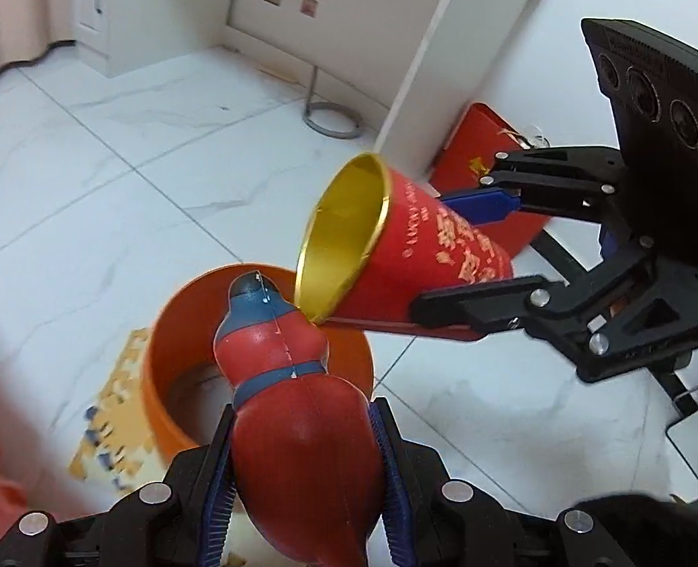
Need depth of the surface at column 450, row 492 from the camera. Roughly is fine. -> 3 in
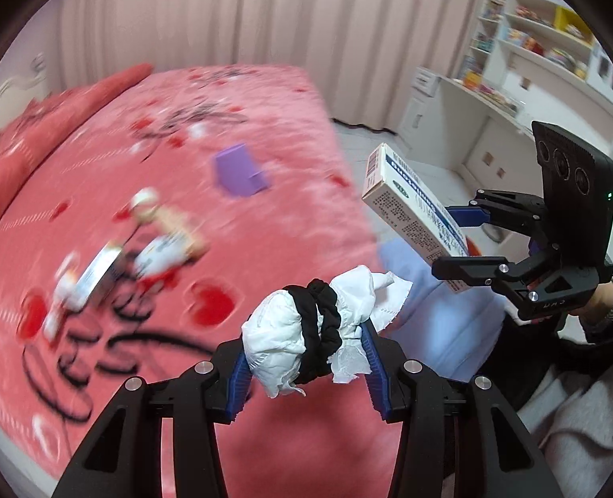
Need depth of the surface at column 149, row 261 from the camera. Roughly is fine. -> 9 in
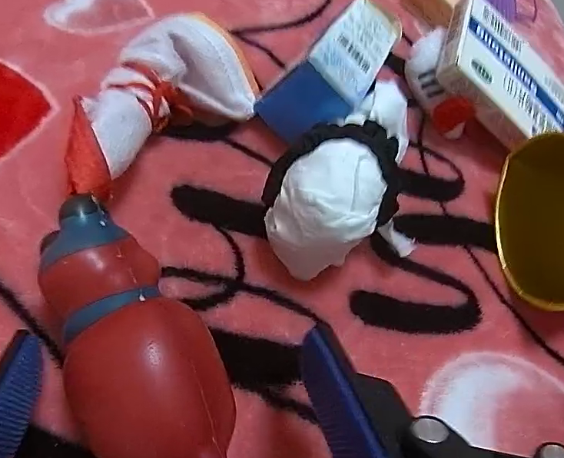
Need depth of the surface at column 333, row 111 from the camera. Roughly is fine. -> 6 in
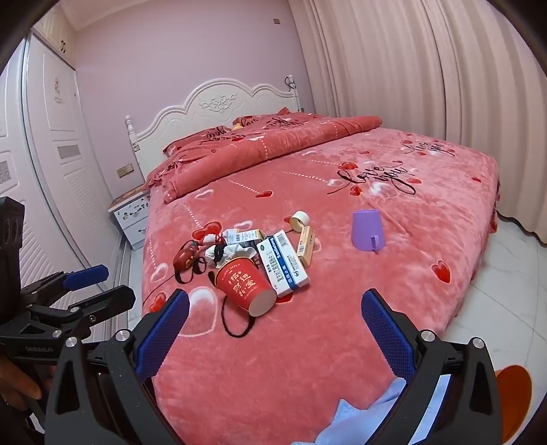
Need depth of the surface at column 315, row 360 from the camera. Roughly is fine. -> 9 in
